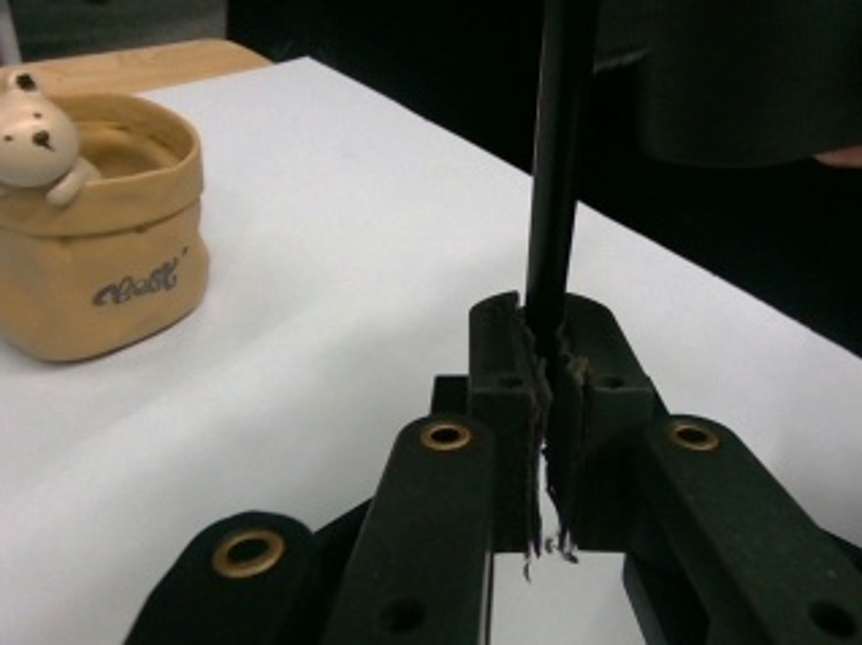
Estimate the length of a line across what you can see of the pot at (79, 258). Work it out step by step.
True size ≈ 9.7 cm
Edge pixels: (50, 95), (120, 349)
Apparent size = √((120 - 50)² + (349 - 95)²) = 263 px
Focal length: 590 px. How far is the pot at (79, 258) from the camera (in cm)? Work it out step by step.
Depth = focal length · true size / apparent size = 590 · 9.7 / 263 = 21.8 cm
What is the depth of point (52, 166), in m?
0.174
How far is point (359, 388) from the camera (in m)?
0.259
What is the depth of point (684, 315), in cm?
37.4
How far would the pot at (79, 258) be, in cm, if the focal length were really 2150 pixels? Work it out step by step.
Depth = focal length · true size / apparent size = 2150 · 9.7 / 263 = 79.3 cm
